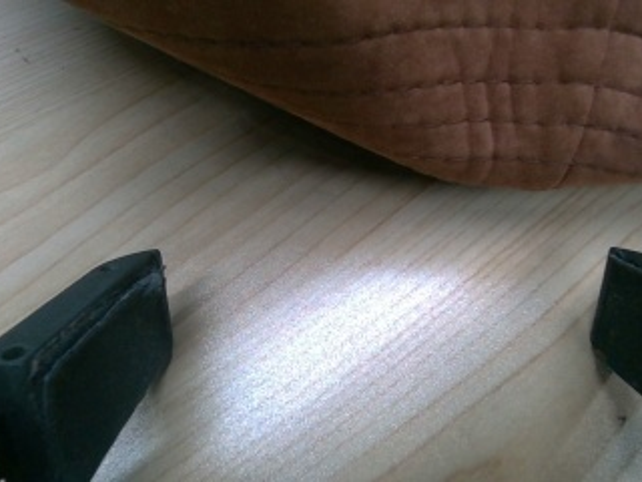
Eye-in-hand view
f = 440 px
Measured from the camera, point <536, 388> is 0.10 metres away.
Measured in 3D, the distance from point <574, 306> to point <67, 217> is 0.14 metres.
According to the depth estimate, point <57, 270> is 0.12 metres from the camera.
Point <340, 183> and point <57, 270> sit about 0.08 metres from each other.
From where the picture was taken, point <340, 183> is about 0.12 metres away.
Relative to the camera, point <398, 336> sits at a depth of 0.11 metres.
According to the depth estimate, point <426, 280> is 0.11 metres from the camera.
